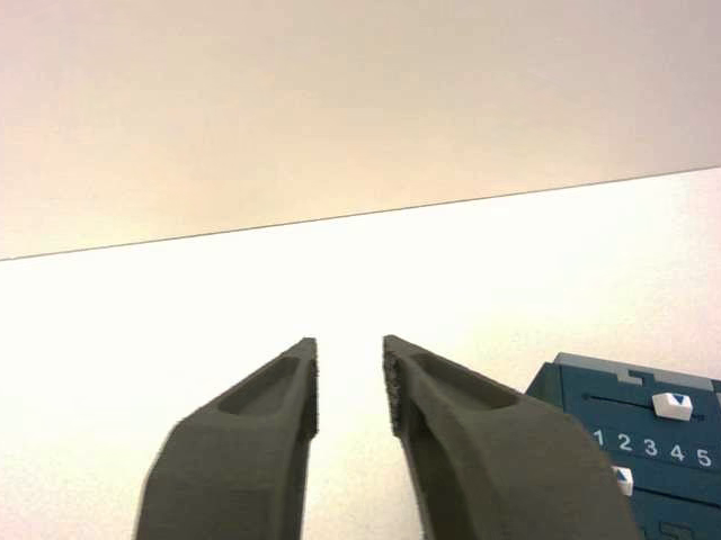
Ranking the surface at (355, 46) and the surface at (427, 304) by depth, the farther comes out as the surface at (427, 304).
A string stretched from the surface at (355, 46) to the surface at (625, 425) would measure 0.356 m.
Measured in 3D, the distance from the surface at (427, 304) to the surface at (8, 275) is 0.443 m.
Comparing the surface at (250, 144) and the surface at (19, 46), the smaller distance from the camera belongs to the surface at (19, 46).
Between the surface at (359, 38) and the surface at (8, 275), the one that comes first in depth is the surface at (359, 38).
